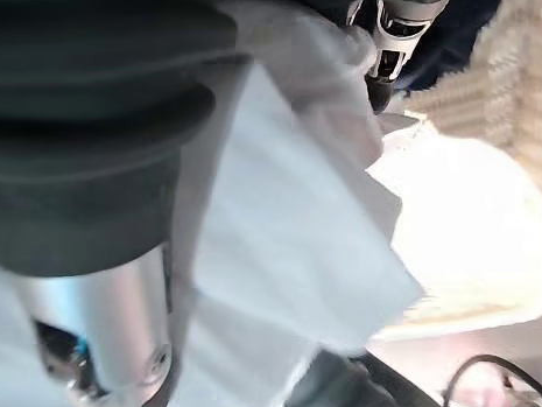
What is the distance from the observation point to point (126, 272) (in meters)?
0.074

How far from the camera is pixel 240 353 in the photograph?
0.312 ft

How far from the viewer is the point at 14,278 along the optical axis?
0.072 metres

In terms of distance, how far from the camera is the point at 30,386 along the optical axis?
92 millimetres

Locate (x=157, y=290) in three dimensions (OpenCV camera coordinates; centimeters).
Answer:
(-2.5, 1.9, 8.0)

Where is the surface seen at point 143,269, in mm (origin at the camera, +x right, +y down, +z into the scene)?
(-26, 14, 76)

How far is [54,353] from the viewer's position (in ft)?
0.252

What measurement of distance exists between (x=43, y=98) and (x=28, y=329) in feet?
0.210

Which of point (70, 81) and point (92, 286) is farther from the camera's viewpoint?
point (92, 286)

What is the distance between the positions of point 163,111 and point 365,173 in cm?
5.1

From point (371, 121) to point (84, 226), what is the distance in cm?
7.2

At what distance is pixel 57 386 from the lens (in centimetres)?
8.7

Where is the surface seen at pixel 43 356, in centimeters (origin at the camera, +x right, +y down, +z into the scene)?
(-4.8, 3.2, 7.8)

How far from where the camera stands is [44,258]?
6.8cm

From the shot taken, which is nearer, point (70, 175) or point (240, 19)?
point (70, 175)

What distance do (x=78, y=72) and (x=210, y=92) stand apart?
0.024 meters

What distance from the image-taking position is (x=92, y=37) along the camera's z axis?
0.048 meters

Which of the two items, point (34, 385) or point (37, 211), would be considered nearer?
point (37, 211)

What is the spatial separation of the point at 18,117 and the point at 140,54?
0.77 inches

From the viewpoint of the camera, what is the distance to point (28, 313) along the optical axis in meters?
0.076
